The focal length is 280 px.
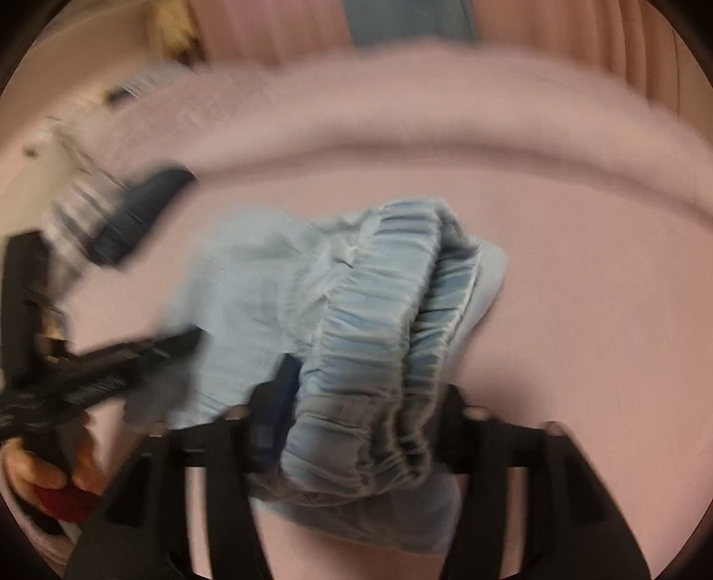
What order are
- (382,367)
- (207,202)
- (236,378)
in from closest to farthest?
(382,367), (236,378), (207,202)

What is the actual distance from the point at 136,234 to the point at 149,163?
1.253 feet

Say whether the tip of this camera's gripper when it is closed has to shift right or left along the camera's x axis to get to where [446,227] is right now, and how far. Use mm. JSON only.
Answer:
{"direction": "right", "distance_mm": 35}

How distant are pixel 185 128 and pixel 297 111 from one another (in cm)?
56.7

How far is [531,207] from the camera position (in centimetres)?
22.2

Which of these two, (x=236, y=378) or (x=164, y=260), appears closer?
(x=236, y=378)

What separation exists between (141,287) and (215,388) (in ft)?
0.866

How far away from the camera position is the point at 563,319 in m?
0.149

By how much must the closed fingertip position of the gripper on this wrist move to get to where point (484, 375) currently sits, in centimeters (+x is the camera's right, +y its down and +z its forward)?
(7.4, 1.2, 1.4)

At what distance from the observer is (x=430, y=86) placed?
0.299 meters

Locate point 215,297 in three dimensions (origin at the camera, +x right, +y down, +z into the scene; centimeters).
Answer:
(-11.6, 0.3, 20.3)

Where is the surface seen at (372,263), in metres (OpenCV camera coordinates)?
(0.006, -0.011, 0.097)

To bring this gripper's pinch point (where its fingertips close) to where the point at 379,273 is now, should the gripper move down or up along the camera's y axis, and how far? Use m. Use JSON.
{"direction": "up", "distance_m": 0.043}

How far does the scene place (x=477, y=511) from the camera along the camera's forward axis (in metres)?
0.041

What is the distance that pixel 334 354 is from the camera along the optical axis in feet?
0.275

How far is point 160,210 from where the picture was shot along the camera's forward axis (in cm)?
39.0

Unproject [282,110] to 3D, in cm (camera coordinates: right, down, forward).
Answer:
(-13.1, -31.9, 39.2)

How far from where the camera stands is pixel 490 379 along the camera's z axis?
0.141 m

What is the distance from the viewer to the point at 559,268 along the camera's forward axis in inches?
6.85

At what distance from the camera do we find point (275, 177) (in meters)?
0.382

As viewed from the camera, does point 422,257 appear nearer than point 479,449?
No

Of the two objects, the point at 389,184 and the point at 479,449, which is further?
the point at 389,184

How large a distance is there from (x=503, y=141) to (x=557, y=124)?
3.06 inches

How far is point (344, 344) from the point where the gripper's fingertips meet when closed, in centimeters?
5.0

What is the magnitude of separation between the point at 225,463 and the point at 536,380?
16.0 cm

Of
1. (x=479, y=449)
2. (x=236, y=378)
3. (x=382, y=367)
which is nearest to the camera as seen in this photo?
(x=479, y=449)
